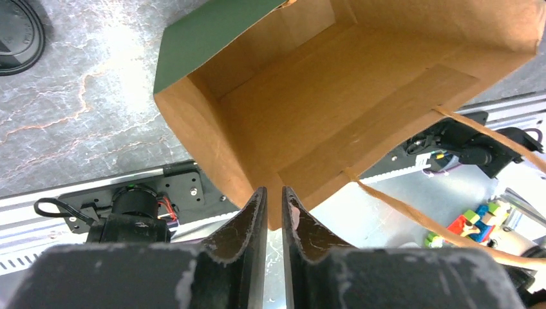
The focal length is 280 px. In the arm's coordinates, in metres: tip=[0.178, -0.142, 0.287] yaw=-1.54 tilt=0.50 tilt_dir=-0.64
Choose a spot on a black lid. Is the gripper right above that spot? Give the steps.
Black lid: at (21, 27)
Spot straight below the gripper: (210, 78)
Error right in the image ≈ -0.188 m
Error up in the image ≈ 0.069 m
Image right, in the arm's axes = (cos(yaw), sin(yaw)) = (cos(-1.54), sin(-1.54)) = (0.031, -1.000)
Image up, in the arm's axes = (-sin(yaw), cos(yaw)) = (1.000, 0.031)
Move = error right × image right + error up × image up = -0.188 × (0.031, -1.000) + 0.069 × (1.000, 0.031) = (0.063, 0.190) m
New position = tip + move = (0.178, -0.142) + (0.063, 0.190) = (0.241, 0.048) m
Length of the move = √(0.063² + 0.190²) = 0.200 m
Lined up (within 0.02 m)? 0.200 ≥ 0.02, so no
